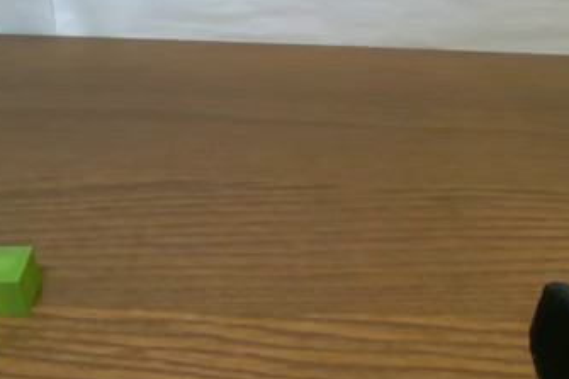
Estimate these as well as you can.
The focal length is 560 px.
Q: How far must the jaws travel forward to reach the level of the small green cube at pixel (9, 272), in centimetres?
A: 15 cm
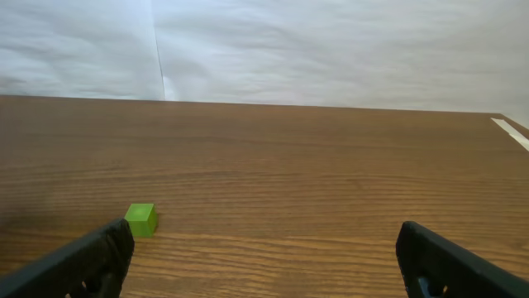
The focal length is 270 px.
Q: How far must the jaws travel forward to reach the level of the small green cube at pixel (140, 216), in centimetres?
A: 15 cm
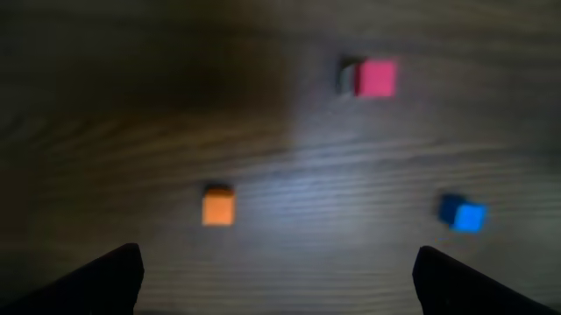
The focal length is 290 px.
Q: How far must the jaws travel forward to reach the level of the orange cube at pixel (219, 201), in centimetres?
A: 14 cm
